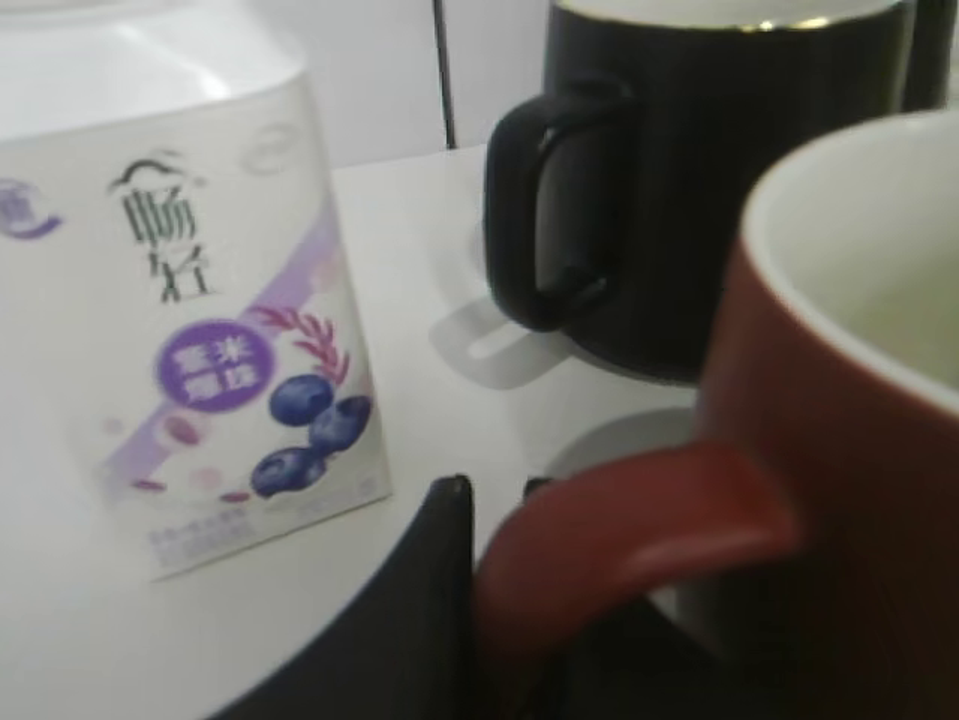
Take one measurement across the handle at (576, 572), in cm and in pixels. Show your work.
True span ≈ 3.4 cm
Edges: (477, 631), (758, 467)
Span in the image = √((758 − 477)² + (631 − 467)²) = 325 px
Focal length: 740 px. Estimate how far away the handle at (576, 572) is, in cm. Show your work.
Depth = focal length × true span ÷ span in the image = 740 × 3.4 ÷ 325 = 7.7 cm
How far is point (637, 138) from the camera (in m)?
0.16
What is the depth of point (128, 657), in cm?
13.8
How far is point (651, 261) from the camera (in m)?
0.17
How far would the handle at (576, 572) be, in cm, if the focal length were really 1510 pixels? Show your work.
Depth = focal length × true span ÷ span in the image = 1510 × 3.4 ÷ 325 = 15.8 cm
